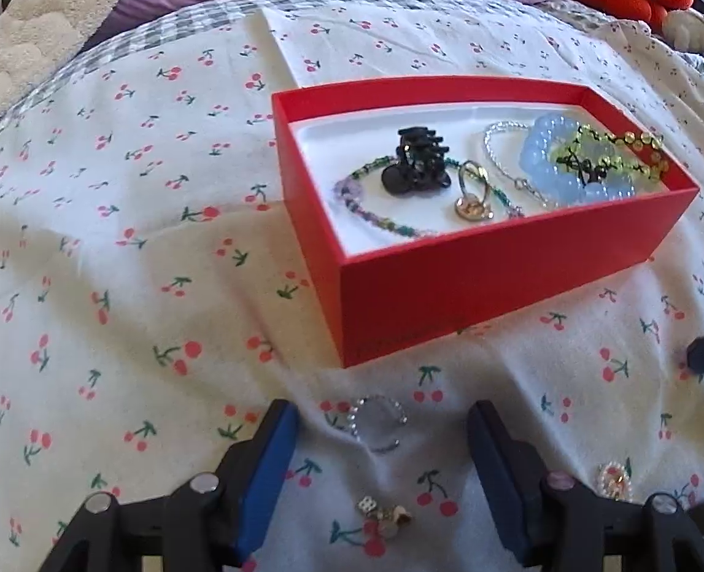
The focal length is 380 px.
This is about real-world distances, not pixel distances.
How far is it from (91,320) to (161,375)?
0.043 m

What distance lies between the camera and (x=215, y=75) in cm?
22.3

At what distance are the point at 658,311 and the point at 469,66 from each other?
0.780ft

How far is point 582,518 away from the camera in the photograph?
5.5 cm

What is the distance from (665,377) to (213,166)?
0.236 metres

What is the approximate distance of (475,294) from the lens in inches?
4.49

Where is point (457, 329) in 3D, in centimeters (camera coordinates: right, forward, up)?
(3.7, 12.9, -1.5)

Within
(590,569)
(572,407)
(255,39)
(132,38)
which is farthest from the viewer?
(132,38)

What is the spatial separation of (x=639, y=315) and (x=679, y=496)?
0.272 ft

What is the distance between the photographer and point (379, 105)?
5.84 inches

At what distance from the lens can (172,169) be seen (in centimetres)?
17.9

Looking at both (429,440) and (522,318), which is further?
(522,318)

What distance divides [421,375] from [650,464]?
9.9 centimetres

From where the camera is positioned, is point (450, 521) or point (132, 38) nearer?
point (450, 521)

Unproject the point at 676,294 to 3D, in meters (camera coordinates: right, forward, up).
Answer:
(0.165, 0.140, 0.000)

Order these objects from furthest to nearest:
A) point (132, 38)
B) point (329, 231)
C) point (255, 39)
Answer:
point (132, 38) > point (255, 39) > point (329, 231)

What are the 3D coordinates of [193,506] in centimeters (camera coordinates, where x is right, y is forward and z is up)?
(-3.5, 6.5, -4.6)

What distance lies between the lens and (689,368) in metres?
0.115

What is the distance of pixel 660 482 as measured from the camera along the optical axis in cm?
9.2

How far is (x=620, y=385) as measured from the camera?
4.51 inches

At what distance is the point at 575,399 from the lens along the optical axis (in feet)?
0.370

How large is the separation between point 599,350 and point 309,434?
113 mm

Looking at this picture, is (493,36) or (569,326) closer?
(569,326)
